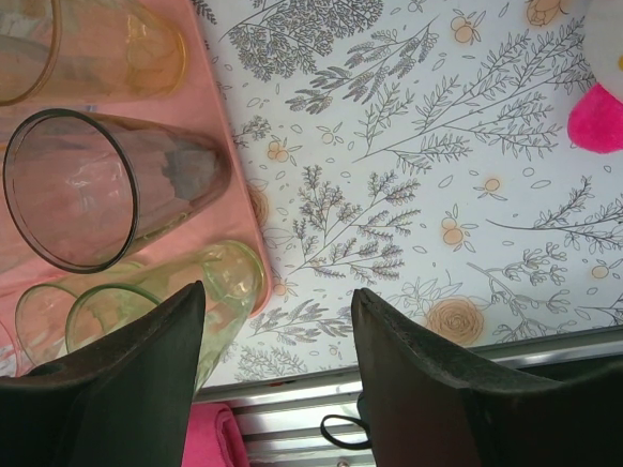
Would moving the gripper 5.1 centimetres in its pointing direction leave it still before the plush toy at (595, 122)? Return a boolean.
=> True
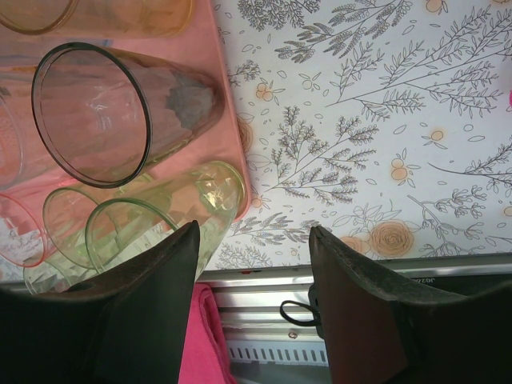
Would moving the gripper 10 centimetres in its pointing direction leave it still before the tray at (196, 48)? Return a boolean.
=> True
